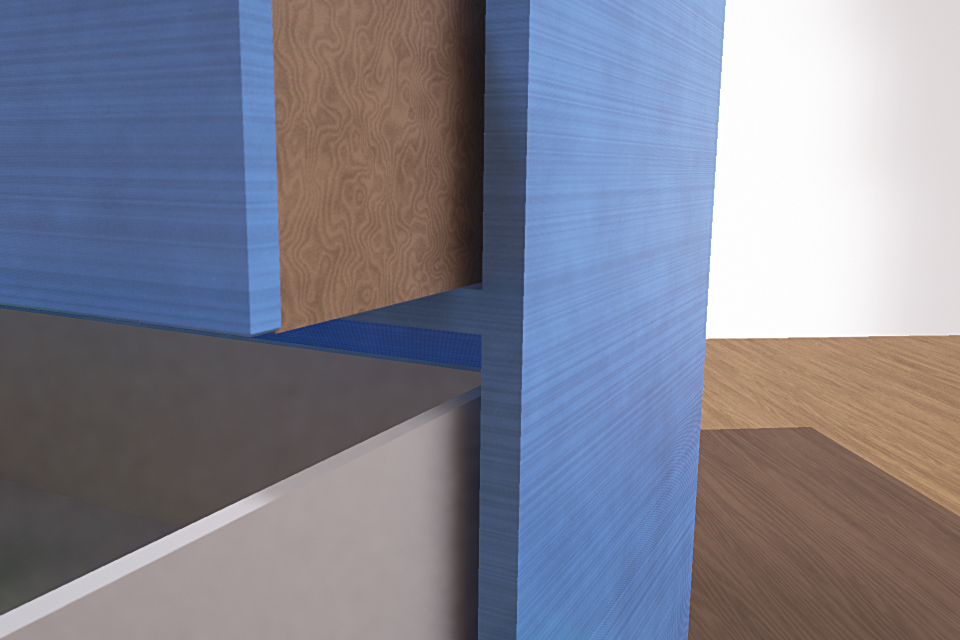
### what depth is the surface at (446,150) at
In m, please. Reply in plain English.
Approximately 0.309 m.

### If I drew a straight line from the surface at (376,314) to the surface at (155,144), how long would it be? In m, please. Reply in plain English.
~0.133 m

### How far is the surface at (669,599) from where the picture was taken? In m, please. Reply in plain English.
0.577 m, roughly.

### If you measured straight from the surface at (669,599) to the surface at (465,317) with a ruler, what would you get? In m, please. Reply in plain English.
approx 0.341 m

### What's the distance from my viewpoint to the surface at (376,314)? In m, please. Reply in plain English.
Close to 0.345 m.

